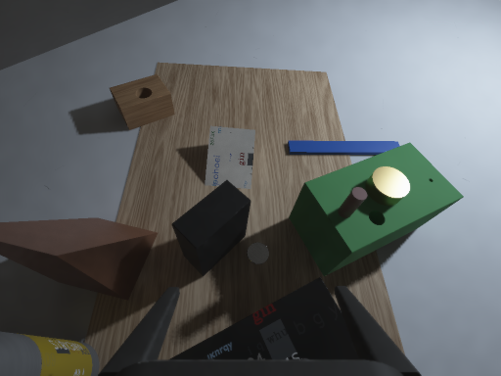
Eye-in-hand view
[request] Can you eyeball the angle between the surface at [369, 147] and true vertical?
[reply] 87 deg.
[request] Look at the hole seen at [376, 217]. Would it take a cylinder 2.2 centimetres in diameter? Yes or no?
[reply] No.
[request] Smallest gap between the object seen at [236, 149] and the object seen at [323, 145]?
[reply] 5.0 centimetres.
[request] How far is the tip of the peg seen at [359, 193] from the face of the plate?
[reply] 3.3 centimetres.
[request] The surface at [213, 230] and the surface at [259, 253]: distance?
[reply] 9.4 centimetres.
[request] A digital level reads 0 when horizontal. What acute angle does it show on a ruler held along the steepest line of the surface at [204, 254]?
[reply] 90 deg.
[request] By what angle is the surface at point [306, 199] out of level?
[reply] 90 deg.
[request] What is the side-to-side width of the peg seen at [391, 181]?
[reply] 3.5 centimetres.
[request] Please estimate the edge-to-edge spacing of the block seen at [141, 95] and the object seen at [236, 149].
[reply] 7.8 centimetres.
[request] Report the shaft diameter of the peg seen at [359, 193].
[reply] 1.2 centimetres.
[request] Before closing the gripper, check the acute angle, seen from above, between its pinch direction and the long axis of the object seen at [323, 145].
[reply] 4 deg.
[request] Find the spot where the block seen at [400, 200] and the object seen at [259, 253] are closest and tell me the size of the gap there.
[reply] 4.1 centimetres.
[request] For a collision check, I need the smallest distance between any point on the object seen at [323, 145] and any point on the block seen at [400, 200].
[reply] 4.4 centimetres.
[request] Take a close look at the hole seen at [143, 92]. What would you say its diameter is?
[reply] 2.1 centimetres.
